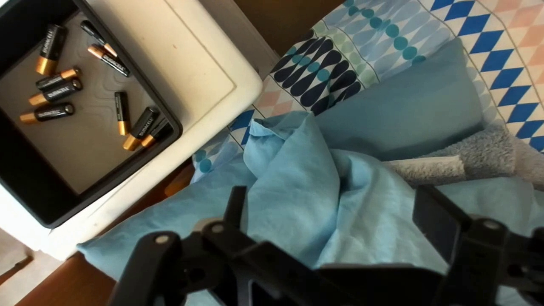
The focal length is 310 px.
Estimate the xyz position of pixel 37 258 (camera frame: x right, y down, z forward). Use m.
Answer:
(-1.158, 0.504, 1.528)

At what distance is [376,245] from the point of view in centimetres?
22.7

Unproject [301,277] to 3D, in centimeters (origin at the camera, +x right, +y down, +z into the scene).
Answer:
(0.7, 3.2, 8.3)

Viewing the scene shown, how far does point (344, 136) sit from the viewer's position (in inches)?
11.98

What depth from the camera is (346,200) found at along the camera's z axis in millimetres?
238

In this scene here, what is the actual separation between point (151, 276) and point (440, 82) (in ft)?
1.076

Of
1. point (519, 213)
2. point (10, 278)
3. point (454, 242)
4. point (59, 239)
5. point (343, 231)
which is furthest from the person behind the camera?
point (10, 278)

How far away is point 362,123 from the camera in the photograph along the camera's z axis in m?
0.308

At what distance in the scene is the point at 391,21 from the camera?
38.7 centimetres

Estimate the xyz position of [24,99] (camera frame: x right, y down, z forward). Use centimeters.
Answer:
(-26.2, -5.8, 32.8)

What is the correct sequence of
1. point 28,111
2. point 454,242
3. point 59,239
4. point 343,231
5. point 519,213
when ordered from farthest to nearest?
point 59,239
point 28,111
point 519,213
point 343,231
point 454,242

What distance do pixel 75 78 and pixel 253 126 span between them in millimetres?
191

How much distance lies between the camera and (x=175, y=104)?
31.3cm

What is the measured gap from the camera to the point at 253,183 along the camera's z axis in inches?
11.42

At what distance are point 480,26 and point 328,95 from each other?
183mm

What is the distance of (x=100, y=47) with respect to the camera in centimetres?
30.2

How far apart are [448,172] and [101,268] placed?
1.115 feet

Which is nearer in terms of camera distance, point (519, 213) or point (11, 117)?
point (519, 213)

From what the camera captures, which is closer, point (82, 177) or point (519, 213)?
point (519, 213)

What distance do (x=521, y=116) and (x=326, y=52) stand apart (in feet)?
0.794

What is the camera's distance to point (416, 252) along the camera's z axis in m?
0.222

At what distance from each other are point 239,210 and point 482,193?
223 mm

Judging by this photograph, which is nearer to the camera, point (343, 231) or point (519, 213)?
point (343, 231)
